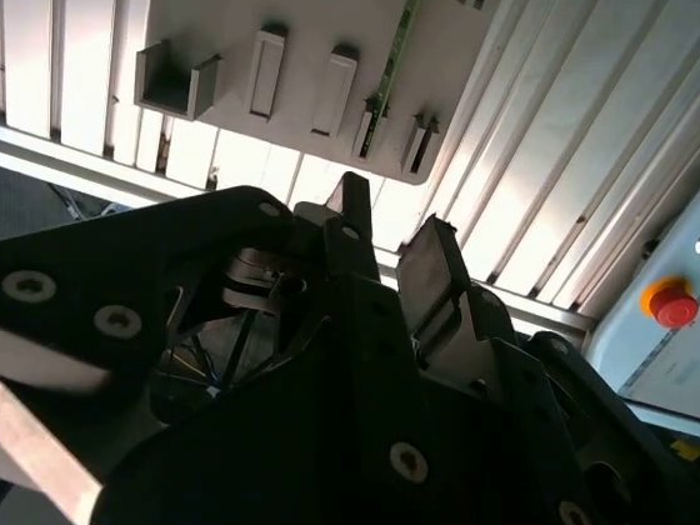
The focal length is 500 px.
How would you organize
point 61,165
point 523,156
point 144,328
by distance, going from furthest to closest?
point 61,165 → point 523,156 → point 144,328

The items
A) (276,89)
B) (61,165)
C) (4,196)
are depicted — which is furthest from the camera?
(4,196)

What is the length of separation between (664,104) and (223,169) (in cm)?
31.5

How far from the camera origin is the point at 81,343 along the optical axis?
0.067m

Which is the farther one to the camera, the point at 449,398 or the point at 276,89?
the point at 276,89

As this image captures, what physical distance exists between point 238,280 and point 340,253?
23 millimetres

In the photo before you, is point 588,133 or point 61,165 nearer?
point 588,133

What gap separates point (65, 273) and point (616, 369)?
42.8 centimetres

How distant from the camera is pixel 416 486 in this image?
6.3 cm

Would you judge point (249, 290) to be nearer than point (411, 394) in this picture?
No

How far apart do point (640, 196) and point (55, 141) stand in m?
0.442

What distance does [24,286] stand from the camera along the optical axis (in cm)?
7.0

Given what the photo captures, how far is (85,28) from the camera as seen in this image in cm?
32.5

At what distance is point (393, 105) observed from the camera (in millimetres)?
332

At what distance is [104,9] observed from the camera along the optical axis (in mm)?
317

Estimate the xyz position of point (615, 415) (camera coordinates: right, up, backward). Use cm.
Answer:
(5.6, -3.2, -10.4)

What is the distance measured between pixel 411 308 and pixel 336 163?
9.51 inches

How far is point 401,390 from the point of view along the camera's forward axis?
0.077m

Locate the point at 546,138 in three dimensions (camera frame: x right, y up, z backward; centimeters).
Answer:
(13.9, 8.8, -34.4)

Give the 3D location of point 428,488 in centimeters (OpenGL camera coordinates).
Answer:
(1.0, -2.9, -6.4)

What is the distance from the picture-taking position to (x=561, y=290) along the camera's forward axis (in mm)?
415

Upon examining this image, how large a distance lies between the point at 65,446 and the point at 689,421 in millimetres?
514

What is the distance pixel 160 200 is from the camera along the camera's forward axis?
39.4cm
